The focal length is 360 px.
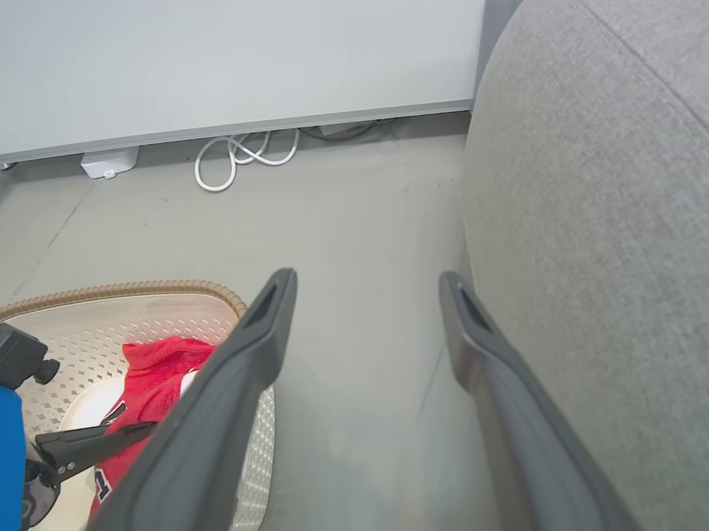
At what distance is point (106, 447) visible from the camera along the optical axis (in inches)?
10.70

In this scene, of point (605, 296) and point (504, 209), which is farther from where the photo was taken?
point (504, 209)

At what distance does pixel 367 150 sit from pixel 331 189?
12.2cm

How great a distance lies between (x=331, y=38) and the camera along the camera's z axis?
20.67 inches

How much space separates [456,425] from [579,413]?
0.869 ft

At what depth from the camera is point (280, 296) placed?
0.308 feet

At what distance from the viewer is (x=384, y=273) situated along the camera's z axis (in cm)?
51.0

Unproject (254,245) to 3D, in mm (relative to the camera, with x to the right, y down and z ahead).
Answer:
(-155, -32, 570)

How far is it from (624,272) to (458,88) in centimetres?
55.9

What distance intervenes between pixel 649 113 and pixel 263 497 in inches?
15.30

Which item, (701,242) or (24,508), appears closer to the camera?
(701,242)

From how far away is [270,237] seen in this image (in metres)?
0.576

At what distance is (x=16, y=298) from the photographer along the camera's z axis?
561mm

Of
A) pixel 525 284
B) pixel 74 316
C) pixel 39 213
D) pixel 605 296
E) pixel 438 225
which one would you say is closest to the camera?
pixel 605 296

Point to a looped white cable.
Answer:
(240, 155)

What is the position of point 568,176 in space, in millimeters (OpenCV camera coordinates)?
(102, -43, 166)

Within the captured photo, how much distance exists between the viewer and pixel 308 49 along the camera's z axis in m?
0.537

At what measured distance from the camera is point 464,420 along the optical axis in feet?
1.258
